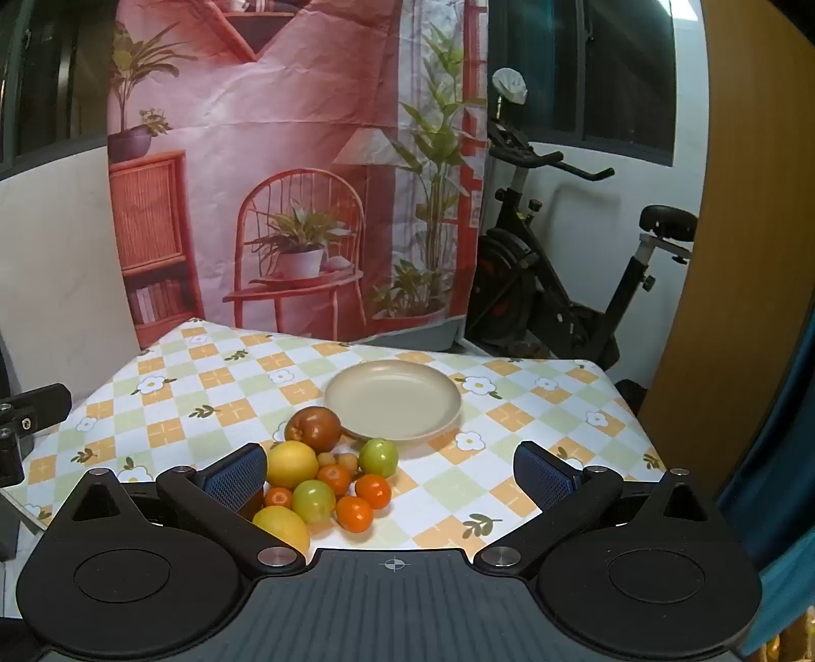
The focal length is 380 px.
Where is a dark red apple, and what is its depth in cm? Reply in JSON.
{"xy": [314, 429], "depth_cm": 42.9}
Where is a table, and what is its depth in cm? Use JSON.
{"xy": [510, 408], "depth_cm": 55.3}
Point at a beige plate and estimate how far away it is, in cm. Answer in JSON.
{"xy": [394, 400], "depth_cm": 55.8}
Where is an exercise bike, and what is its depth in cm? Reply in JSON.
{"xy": [550, 285], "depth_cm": 129.5}
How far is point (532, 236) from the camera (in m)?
1.323
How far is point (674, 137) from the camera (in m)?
0.938
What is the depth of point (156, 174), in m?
0.744
